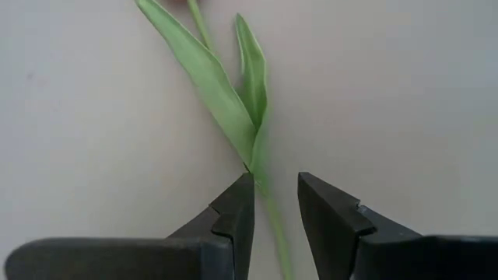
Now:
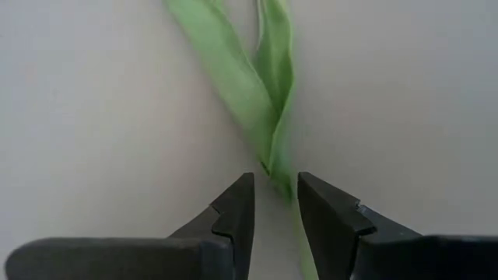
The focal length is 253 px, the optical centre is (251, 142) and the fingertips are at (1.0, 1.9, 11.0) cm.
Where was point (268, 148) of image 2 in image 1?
[250, 155]
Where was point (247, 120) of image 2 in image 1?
[232, 133]
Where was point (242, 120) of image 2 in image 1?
[227, 133]
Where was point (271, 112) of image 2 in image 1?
[251, 127]
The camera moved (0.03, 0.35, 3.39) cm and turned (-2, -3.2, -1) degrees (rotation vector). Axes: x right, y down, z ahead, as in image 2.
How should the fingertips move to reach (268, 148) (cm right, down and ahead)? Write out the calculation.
Match in image 1: (250, 155)
Lens distortion: small
With the camera's turn undone = (250, 155) rotated by (2, 3.2, 1) degrees = (264, 146)
Shift in x = 264 − 268 = -4 px, too small to triangulate
Estimated depth ≈ 11.3 cm
Right of the camera = (x − centre x) × depth ÷ focal length = (268 − 251) × 11.3 ÷ 253 = 0.8 cm
Down from the camera = (y − centre y) × depth ÷ focal length = (148 − 142) × 11.3 ÷ 253 = 0.3 cm
Offset = (right, down, depth) − fingertips = (0.8, 0.3, 11.3) − (1.0, 1.9, 11.0) = (-0.2, -1.6, 0.3) cm
Would the fingertips close on that exact spot? maybe
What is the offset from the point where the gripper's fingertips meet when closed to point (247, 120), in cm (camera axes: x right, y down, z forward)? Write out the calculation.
Match in image 1: (232, 133)
Lens distortion: small
With the camera's turn undone = (232, 133) rotated by (2, 3.2, 1) degrees = (246, 124)
Shift in y = 124 − 120 = 4 px, too small to triangulate
Estimated depth ≈ 11.0 cm
Right of the camera = (x − centre x) × depth ÷ focal length = (247 − 251) × 11.0 ÷ 253 = -0.2 cm
Down from the camera = (y − centre y) × depth ÷ focal length = (120 − 142) × 11.0 ÷ 253 = -1.0 cm
Offset = (right, down, depth) − fingertips = (-0.2, -1.0, 11.0) − (1.0, 1.9, 11.0) = (-1.2, -2.9, 0.0) cm
Would the fingertips close on that exact spot? no
